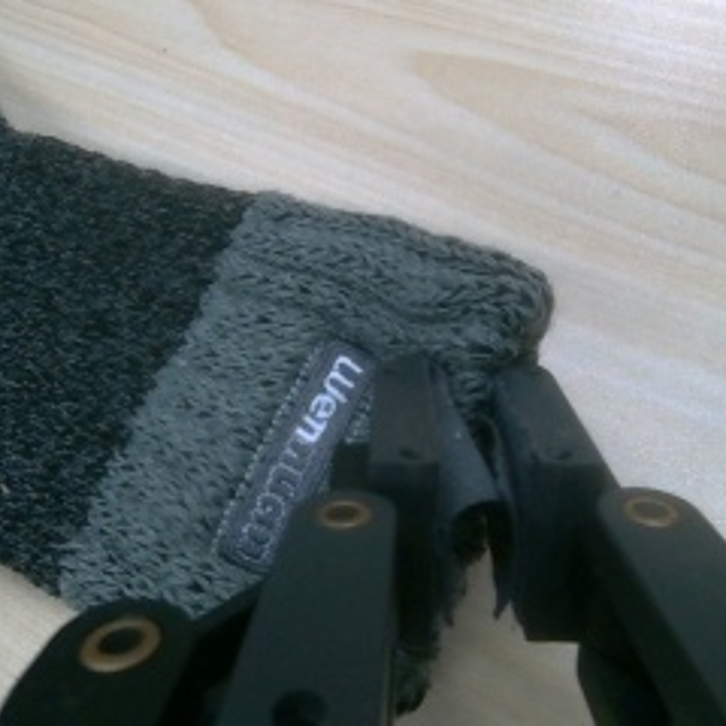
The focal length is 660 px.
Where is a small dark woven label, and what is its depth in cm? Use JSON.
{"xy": [294, 455], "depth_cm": 10.0}
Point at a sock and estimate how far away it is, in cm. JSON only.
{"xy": [31, 346], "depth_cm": 12.5}
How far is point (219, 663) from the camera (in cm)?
6.2
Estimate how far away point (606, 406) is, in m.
0.13
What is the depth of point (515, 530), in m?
0.08
